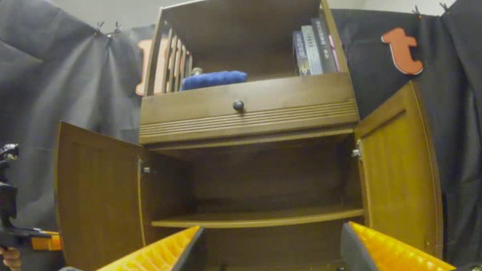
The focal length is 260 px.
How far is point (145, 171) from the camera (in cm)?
58.3
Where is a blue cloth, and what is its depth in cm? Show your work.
Position in the image: (213, 80)
Edge pixels: (181, 83), (247, 74)
Apparent size = √((247 − 181)² + (83 − 74)²) = 67 px
Physical size ≈ 18.5 cm
Depth = focal length × physical size ÷ apparent size = 260 × 18.5 ÷ 67 = 71.8 cm
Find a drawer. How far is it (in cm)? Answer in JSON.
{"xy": [246, 109], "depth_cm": 61.5}
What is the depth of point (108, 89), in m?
1.00
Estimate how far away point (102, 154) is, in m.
0.44
